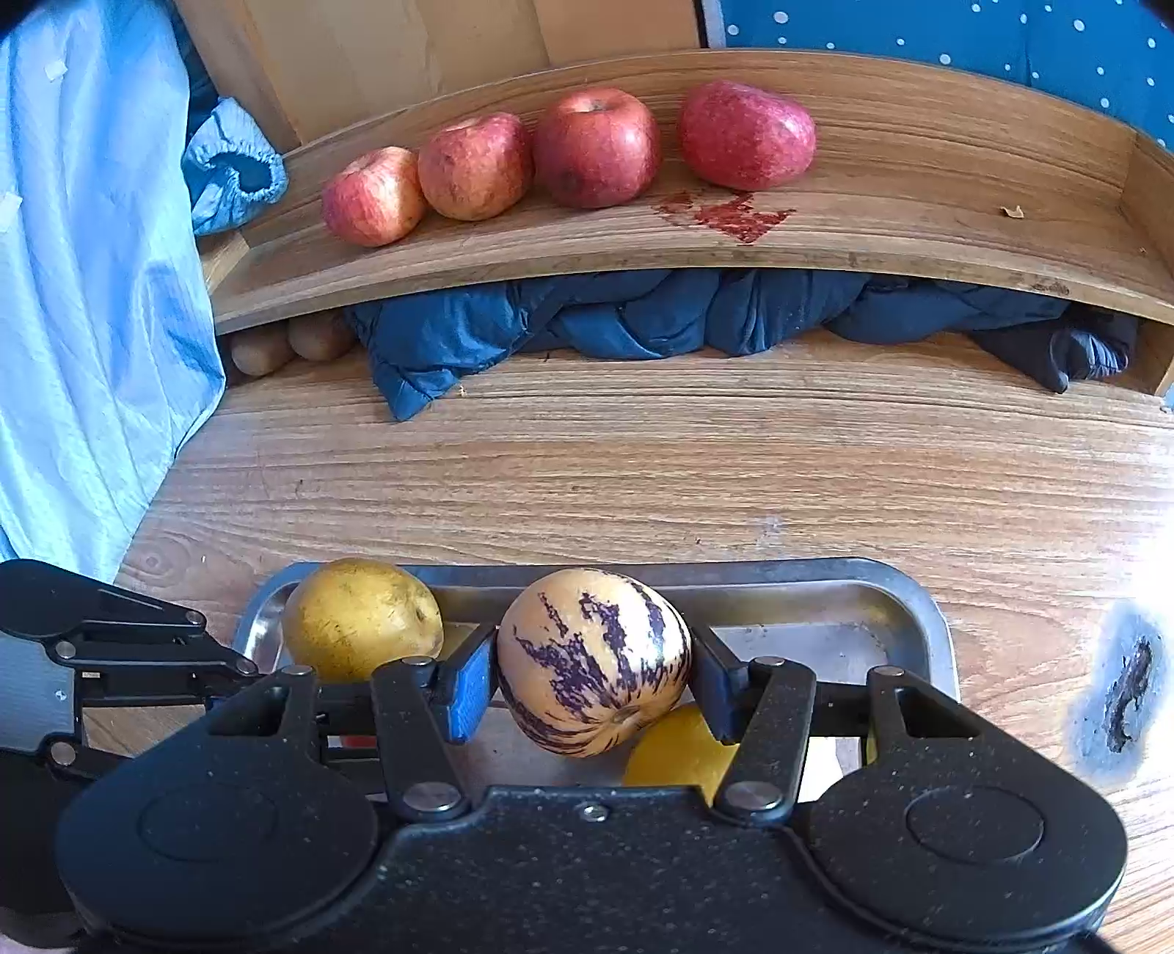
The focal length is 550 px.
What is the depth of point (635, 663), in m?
0.115
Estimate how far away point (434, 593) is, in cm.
21.5
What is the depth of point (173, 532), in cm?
29.4
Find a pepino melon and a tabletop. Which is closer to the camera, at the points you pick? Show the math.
Pepino melon: at (593, 661), depth: about 11.3 cm
Tabletop: at (661, 478), depth: about 24.0 cm
Depths: 11.3 < 24.0
Closer to the camera: pepino melon
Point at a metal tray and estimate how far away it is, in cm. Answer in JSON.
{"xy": [921, 613], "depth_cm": 16.8}
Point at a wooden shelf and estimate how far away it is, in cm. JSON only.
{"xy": [918, 213], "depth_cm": 21.3}
